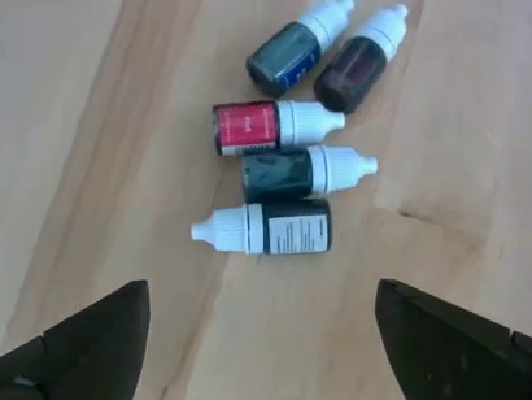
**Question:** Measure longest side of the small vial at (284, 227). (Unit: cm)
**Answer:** 4.7

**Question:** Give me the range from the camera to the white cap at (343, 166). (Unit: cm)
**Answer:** 14.8

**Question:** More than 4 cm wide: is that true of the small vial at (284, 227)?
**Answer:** no

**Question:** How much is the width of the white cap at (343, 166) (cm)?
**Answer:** 1.4

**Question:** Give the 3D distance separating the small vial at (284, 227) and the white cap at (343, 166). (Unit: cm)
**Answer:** 3.1

